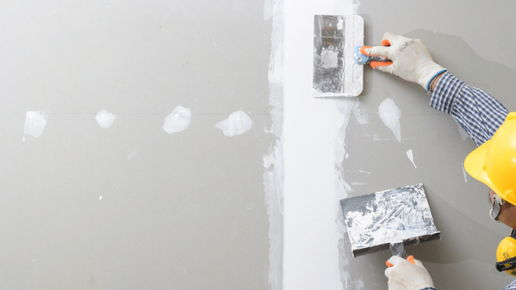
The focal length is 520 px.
In three-dimensional space, how far apart are the white work glove located at (407, 59) and the putty knife located at (388, 221)?
Options: 619mm | 136mm | 226mm | 374mm
374mm

Tell me the distance from the viewpoint to the white work glove located at (407, 59).
Options: 1176mm | 558mm
1176mm

From the camera, how far is the putty knife located at (388, 221)?
Options: 1189mm | 768mm | 497mm | 1841mm
1189mm

depth of the spot at (109, 70)
Options: 1159mm | 772mm
1159mm

